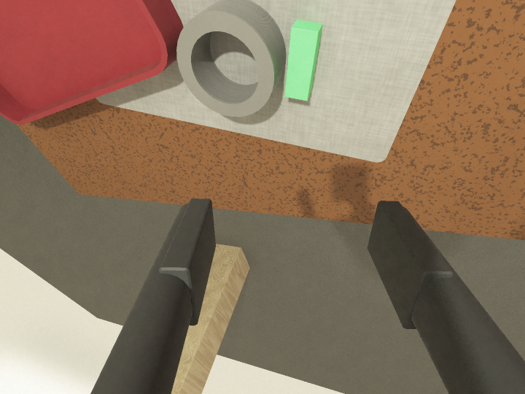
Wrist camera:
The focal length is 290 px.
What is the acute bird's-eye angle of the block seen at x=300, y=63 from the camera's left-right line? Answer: 88 degrees
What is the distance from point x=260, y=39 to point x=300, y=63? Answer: 2 inches
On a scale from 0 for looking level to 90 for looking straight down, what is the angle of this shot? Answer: 40 degrees
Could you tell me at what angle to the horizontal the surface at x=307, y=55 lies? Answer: 0 degrees
